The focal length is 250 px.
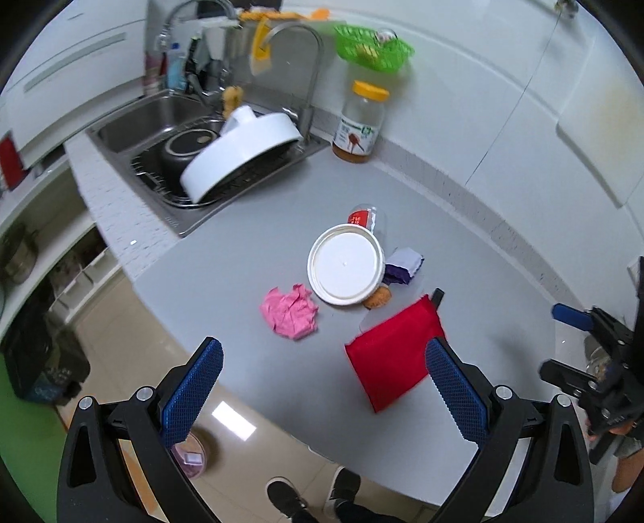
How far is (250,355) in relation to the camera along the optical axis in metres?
0.250

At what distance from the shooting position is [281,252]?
0.333m

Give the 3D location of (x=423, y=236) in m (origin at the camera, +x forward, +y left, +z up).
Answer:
(0.422, -0.179, 0.064)

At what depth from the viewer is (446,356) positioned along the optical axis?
8.9cm

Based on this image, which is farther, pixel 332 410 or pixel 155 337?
pixel 155 337

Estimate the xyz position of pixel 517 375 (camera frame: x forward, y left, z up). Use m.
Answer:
(0.306, -0.334, -0.179)

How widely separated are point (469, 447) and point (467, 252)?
0.357 m

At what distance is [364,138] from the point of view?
443 mm

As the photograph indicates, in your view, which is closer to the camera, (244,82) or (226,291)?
(226,291)

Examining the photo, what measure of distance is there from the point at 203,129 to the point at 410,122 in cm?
47.4

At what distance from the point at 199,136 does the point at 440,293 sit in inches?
22.93

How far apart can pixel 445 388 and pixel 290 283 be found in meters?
0.247

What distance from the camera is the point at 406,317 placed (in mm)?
263

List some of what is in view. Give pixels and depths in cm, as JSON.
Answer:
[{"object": "pink wad", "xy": [290, 311], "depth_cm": 25.6}]

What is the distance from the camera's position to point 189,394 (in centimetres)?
7.2

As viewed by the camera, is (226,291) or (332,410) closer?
(332,410)

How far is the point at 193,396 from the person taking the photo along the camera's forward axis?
75mm

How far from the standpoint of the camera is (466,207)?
0.485m
